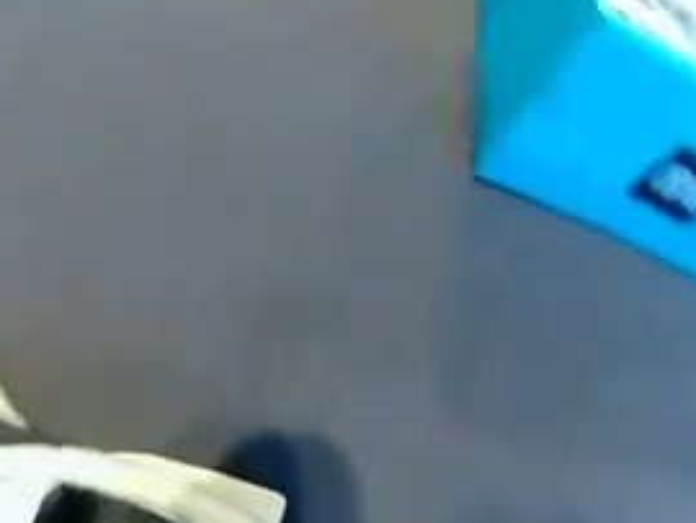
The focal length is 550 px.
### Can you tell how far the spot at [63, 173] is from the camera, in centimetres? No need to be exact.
26cm.

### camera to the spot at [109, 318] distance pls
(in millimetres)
239mm.

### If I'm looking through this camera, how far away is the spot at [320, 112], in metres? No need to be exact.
0.31m.

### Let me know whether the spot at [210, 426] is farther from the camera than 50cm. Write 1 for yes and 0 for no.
0

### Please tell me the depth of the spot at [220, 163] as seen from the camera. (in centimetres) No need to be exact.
28cm.

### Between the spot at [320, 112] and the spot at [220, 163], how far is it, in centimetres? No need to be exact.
7cm.

